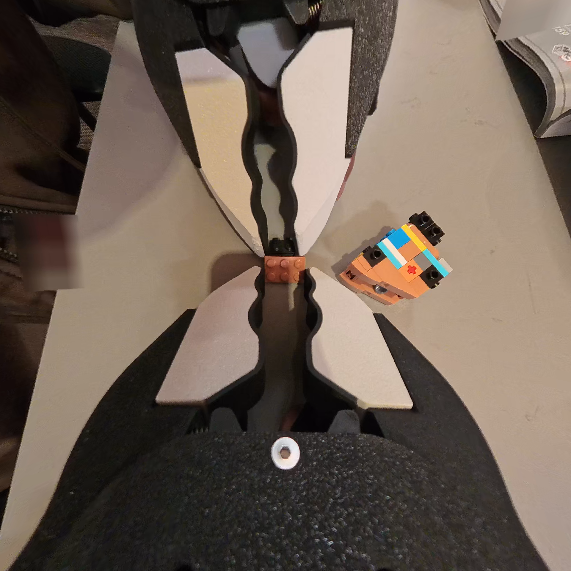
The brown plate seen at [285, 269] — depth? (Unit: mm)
142 mm

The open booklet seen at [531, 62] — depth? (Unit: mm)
170 mm

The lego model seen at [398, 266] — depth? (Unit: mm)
118 mm

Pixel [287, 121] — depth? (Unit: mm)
99 mm

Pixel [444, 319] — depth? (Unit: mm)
147 mm

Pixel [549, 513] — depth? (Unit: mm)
126 mm

